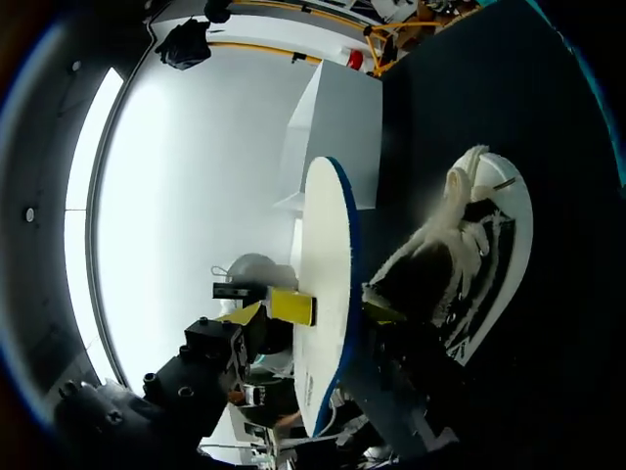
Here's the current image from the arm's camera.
the shoe at x=469, y=265/point x=239, y=238 closer to camera	the shoe at x=469, y=265
point x=358, y=166 distance to camera	34 cm
estimated depth of point x=164, y=149	123 cm
estimated depth of point x=476, y=283	11 cm
point x=202, y=95 depth from viewpoint	126 cm
